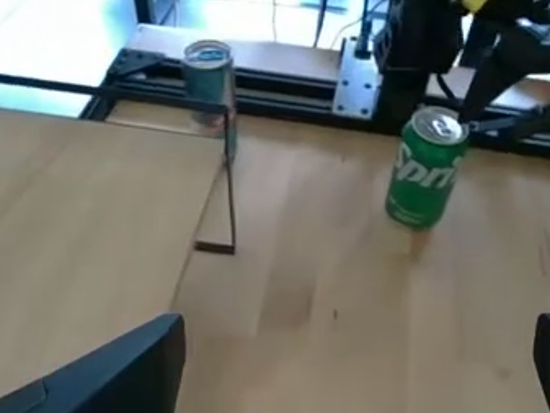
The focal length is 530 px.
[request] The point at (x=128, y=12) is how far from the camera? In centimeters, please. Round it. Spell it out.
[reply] two hundred fifty-two centimetres
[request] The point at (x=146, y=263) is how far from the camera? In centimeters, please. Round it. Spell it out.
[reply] thirty-five centimetres
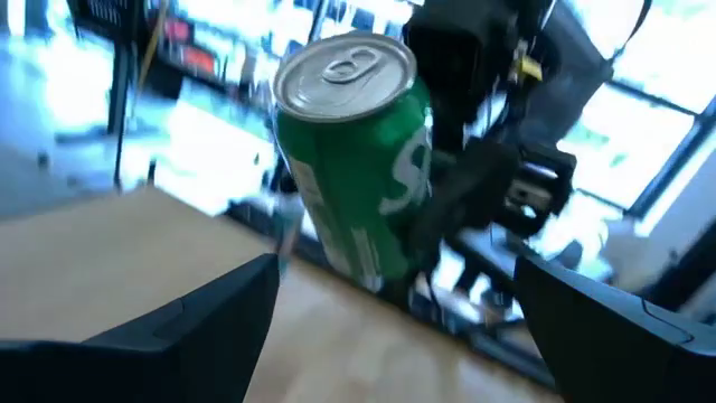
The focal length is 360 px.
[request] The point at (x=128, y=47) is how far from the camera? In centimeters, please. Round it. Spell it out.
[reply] one hundred ninety-six centimetres
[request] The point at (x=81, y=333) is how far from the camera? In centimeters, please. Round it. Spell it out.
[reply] twenty-six centimetres
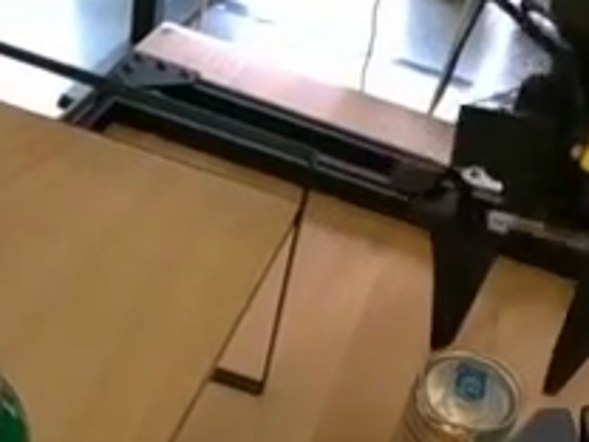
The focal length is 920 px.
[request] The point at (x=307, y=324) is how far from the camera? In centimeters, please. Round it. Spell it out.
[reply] sixty-four centimetres
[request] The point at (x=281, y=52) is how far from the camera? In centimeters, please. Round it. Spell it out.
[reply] two hundred seventy-one centimetres
